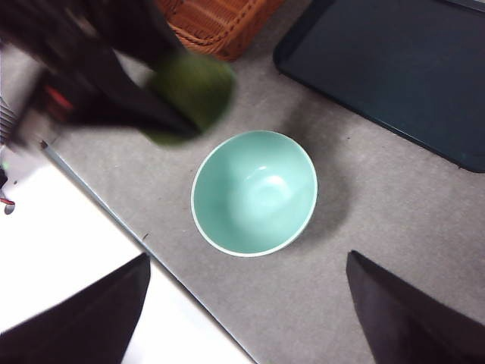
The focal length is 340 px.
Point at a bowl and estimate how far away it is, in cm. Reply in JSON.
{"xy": [254, 192], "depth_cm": 36.4}
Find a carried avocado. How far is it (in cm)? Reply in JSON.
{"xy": [189, 95], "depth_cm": 19.2}
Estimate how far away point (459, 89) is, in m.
0.331
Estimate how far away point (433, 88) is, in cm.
34.0
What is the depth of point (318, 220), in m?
0.337
